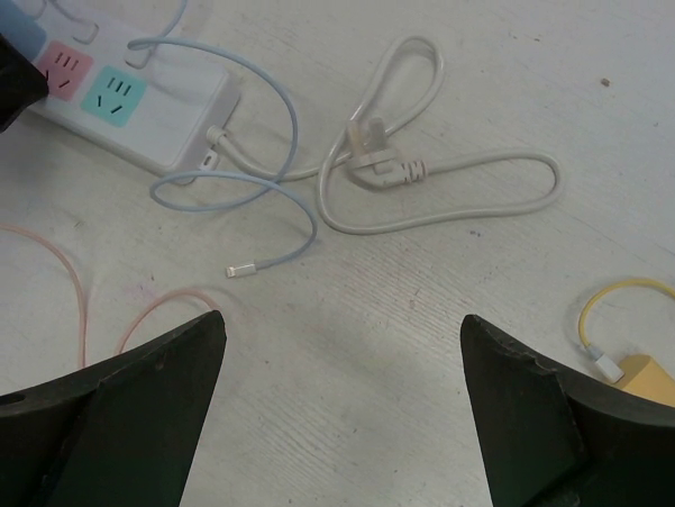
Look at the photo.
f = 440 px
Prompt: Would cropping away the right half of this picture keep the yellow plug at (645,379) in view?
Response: No.

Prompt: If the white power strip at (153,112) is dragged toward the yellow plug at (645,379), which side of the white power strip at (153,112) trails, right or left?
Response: Left.

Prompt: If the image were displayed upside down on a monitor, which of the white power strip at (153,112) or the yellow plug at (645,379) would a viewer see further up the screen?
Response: The yellow plug.

